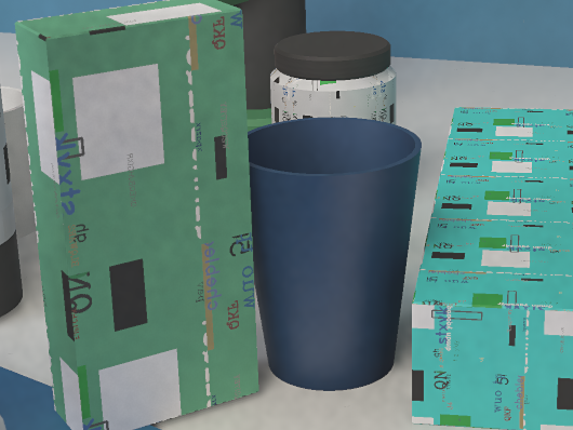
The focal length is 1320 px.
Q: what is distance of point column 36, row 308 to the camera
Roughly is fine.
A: About 729 millimeters.
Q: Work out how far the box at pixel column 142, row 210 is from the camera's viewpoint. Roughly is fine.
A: 564 millimeters, roughly.
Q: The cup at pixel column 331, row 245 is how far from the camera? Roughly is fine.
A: 593 millimeters or so.
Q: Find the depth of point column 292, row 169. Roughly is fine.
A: It's 660 millimeters away.
